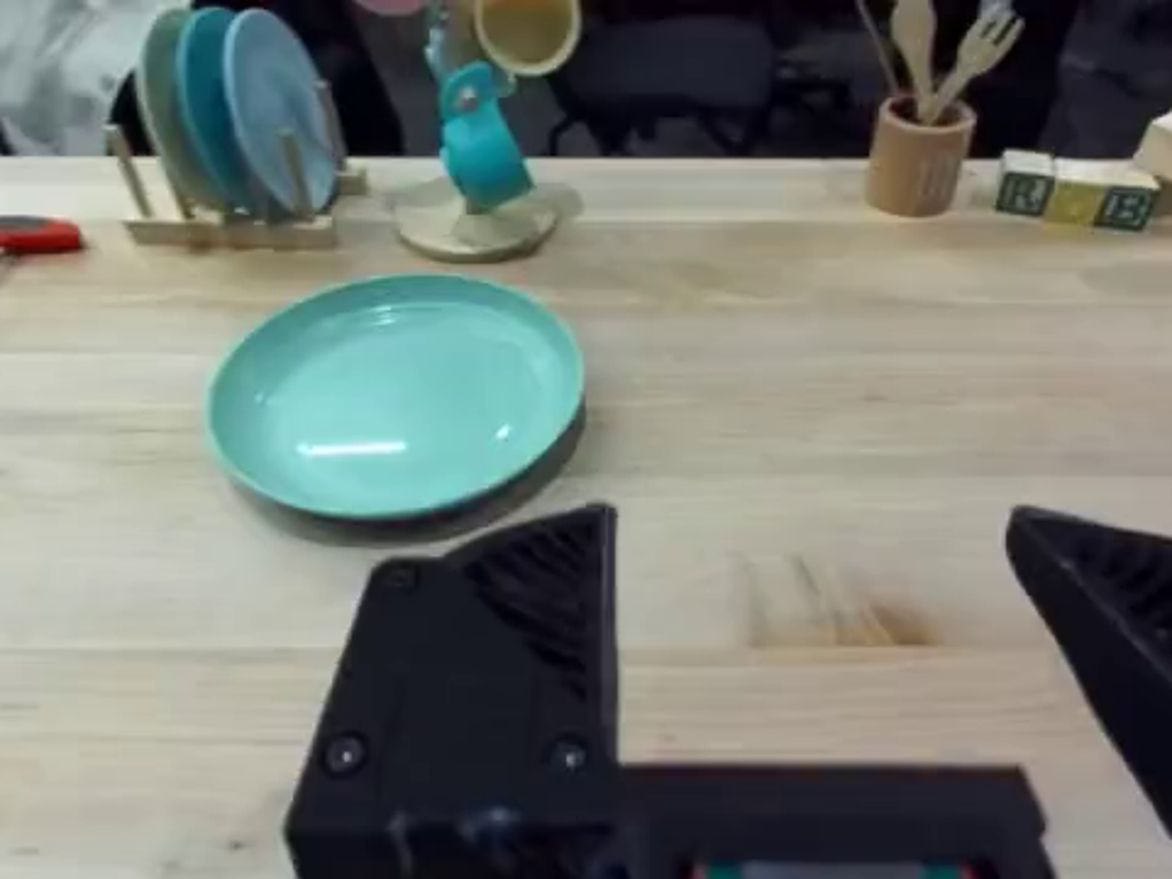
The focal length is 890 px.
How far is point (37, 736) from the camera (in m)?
0.321
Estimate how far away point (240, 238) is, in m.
0.550
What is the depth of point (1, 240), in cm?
54.0
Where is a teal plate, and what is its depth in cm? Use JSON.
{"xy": [396, 394], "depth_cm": 44.6}
